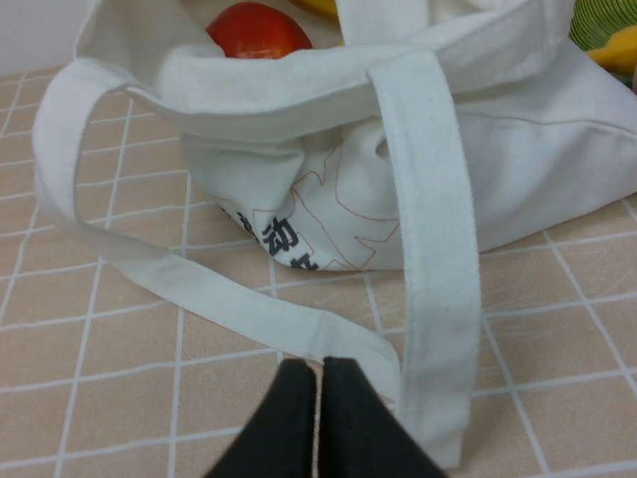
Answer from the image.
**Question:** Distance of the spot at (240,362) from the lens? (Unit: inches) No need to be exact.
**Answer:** 11 inches

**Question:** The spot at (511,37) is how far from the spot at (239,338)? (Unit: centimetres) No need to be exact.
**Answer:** 17 centimetres

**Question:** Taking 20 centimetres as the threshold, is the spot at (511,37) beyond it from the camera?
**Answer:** yes

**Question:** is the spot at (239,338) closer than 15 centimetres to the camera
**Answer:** no

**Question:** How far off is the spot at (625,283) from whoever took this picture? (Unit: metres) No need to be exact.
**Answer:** 0.30 metres

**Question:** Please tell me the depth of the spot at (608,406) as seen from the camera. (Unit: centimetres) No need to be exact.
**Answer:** 26 centimetres

